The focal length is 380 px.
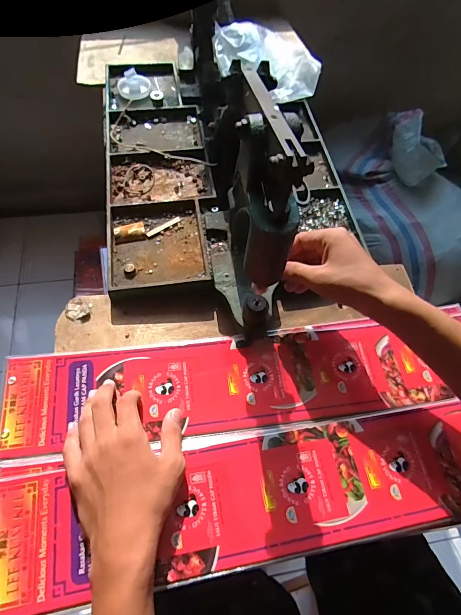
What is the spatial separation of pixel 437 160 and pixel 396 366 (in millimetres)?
1000

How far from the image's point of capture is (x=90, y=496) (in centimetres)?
32.9

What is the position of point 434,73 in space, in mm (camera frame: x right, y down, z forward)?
(674, -773, 1245)

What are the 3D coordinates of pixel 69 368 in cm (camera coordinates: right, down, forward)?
(-18.6, 7.0, 43.4)

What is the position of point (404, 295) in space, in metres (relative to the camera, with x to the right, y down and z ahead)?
(0.172, -0.012, 0.371)

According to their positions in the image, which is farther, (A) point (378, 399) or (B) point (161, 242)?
(B) point (161, 242)

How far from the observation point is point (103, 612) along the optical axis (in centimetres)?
28.0

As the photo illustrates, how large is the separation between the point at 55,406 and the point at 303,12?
1242 mm

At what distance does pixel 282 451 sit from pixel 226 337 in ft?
0.50

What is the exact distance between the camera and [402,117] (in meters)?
1.14

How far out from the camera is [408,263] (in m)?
1.18

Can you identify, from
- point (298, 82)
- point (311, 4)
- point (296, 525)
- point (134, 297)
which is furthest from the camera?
point (311, 4)

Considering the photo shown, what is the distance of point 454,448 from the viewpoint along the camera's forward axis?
1.335 feet

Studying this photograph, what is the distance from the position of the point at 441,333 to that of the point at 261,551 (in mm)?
263

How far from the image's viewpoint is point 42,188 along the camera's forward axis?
4.634ft

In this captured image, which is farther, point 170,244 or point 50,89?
point 50,89

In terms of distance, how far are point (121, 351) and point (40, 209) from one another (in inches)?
48.53

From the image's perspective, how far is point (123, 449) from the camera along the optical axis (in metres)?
0.34

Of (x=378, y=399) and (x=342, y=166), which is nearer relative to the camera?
(x=378, y=399)

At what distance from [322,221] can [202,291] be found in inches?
8.16

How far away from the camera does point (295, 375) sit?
17.83 inches

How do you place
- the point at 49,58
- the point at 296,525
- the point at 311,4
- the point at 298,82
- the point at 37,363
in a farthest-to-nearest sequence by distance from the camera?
the point at 49,58 → the point at 311,4 → the point at 298,82 → the point at 37,363 → the point at 296,525

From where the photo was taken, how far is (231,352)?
461 millimetres
